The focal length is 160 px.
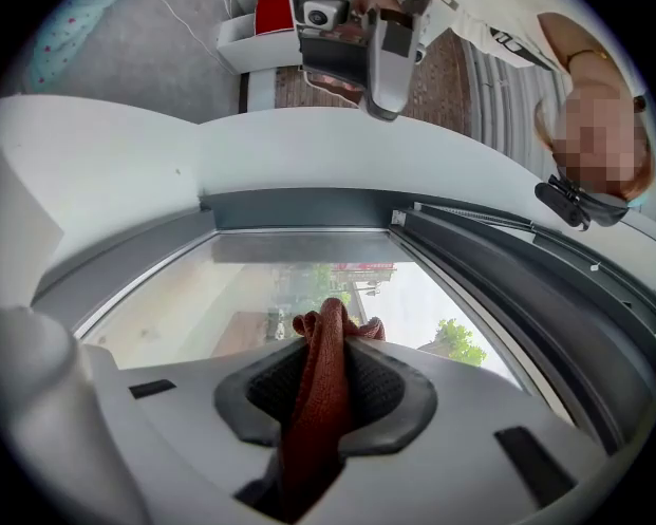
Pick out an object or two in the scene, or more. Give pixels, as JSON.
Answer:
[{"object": "red cloth", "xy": [324, 361]}, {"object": "glass", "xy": [204, 307]}]

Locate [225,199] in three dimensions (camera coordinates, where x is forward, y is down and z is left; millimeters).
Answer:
(419, -194, 317)

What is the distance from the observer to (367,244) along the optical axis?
424 millimetres

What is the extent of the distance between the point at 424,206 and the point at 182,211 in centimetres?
69.0

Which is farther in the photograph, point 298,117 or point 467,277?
point 298,117

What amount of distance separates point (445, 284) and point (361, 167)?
39.8cm

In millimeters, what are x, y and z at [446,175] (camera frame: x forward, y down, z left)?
(440, -302, -420)

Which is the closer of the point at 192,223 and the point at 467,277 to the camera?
the point at 467,277

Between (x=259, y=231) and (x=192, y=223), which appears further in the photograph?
(x=259, y=231)

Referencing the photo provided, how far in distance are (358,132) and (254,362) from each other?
0.548m

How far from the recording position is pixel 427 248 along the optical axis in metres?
0.299

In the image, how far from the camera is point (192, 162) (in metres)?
0.349

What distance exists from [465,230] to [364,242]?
0.251 m

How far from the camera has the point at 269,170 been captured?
16.79 inches

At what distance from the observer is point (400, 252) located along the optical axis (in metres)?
0.378

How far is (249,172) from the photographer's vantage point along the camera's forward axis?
42.3 cm

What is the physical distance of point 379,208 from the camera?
454 mm

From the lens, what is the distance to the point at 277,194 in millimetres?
431
